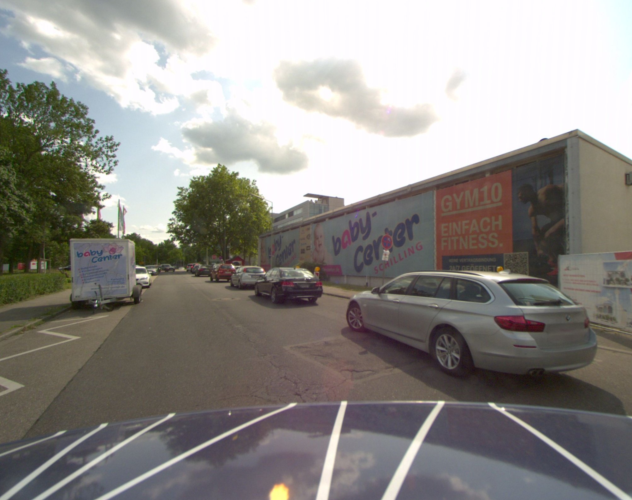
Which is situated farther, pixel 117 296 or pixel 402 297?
pixel 117 296

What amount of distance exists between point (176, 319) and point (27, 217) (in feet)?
77.1

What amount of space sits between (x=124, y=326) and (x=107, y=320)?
141cm

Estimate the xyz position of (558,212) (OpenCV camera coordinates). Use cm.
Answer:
(1104, -170, 1205)

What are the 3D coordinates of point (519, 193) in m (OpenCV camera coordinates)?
(10.27, -2.84, 13.52)

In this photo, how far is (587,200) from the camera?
11.3 meters

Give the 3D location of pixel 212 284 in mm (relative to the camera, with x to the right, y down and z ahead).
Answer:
(-7806, 2716, 23020)

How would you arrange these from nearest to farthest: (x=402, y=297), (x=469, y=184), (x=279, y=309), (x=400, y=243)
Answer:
(x=402, y=297) → (x=279, y=309) → (x=469, y=184) → (x=400, y=243)

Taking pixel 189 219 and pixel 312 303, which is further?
pixel 189 219

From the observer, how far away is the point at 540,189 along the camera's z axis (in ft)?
41.6

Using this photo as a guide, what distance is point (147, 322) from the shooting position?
8.91 m

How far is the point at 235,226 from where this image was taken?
223ft

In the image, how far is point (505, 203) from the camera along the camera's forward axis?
46.7 ft

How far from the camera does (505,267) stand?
553 inches

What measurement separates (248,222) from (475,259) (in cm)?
4951

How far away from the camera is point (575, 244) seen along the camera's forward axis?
36.5 feet

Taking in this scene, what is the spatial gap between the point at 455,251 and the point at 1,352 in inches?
720

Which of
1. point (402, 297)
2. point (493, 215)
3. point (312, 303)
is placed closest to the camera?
point (402, 297)

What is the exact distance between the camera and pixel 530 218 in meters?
13.1

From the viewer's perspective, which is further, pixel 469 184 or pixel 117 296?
pixel 469 184

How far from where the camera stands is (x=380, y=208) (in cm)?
2360

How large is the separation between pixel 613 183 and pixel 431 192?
923cm

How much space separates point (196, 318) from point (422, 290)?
7.15m
